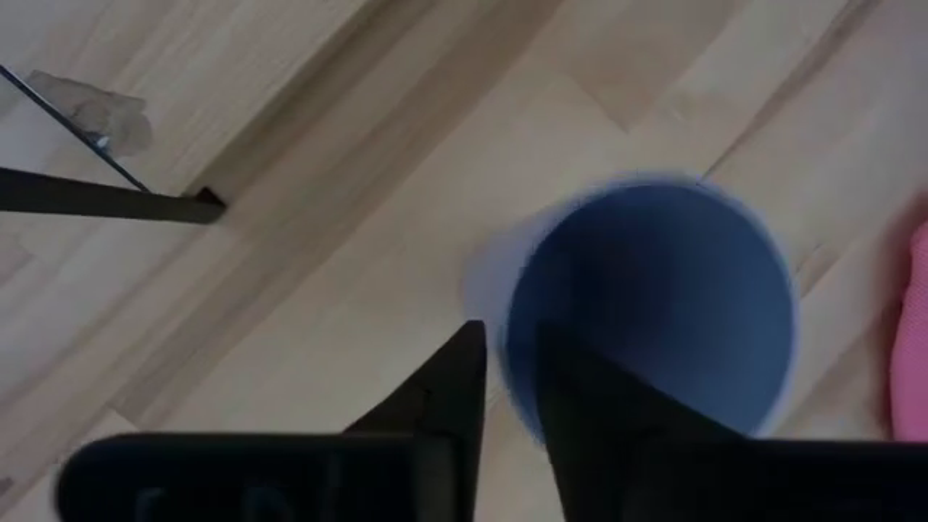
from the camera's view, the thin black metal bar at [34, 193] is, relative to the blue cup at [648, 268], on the left.
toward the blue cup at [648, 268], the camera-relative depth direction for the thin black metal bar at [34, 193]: farther
